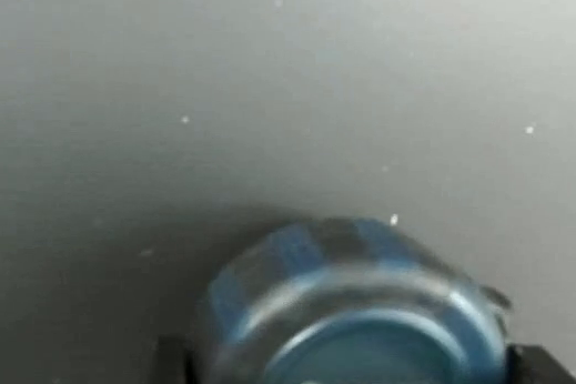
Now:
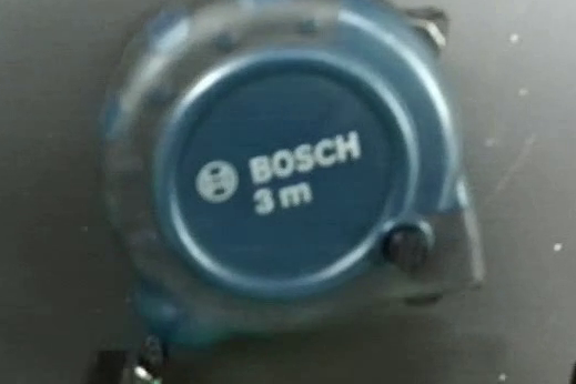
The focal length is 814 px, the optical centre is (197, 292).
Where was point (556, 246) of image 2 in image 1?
out of view
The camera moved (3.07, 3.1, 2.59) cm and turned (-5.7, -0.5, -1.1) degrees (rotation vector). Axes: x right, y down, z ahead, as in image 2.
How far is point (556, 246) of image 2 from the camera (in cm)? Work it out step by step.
Same point in image 1: out of view, so can't triangulate
Depth ≈ 17.3 cm
